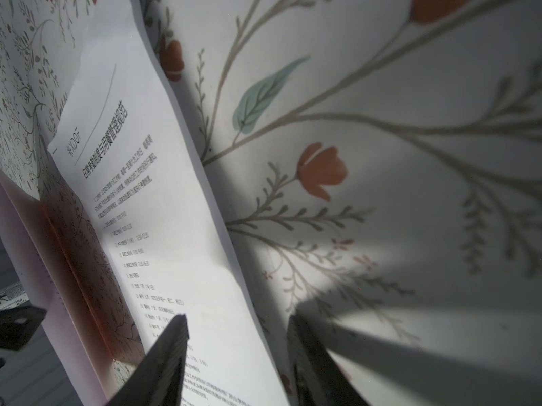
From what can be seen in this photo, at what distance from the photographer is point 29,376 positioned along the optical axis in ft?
2.034

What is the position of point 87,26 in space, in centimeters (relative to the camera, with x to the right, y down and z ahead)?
(-10.2, -9.2, 11.1)

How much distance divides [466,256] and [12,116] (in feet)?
1.611

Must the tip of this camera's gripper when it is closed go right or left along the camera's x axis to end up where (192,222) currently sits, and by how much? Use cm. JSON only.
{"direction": "left", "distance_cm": 2.6}

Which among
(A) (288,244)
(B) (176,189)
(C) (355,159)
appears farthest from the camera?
(B) (176,189)

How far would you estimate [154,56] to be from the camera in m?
0.087

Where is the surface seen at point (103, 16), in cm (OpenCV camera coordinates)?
(-8.1, -8.4, 9.7)

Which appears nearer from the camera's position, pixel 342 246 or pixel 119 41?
pixel 342 246

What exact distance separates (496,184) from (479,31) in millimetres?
28

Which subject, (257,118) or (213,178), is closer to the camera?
(257,118)

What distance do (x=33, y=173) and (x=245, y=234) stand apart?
43.6 cm

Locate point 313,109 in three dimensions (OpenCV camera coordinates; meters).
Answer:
(0.011, -0.025, 0.067)

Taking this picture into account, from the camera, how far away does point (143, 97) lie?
0.327ft

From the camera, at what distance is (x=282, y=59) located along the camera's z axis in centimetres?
6.6

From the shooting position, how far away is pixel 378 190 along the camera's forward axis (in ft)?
0.215

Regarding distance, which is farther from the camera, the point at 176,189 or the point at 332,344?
the point at 176,189

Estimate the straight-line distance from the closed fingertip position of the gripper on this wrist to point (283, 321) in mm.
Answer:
21

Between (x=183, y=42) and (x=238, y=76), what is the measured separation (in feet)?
0.096

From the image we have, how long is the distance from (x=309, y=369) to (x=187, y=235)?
0.080 m

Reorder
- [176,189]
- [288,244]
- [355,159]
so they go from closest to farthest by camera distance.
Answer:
1. [355,159]
2. [288,244]
3. [176,189]

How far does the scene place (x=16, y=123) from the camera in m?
0.276

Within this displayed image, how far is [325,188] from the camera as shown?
73mm

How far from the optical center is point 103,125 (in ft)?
0.439

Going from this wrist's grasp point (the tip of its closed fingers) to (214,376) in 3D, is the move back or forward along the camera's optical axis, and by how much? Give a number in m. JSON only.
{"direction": "forward", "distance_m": 0.066}

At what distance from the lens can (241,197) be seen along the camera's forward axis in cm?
9.2

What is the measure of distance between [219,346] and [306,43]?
15.5 cm

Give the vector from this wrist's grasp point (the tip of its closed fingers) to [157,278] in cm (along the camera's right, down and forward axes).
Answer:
(-7.0, 0.5, 6.7)
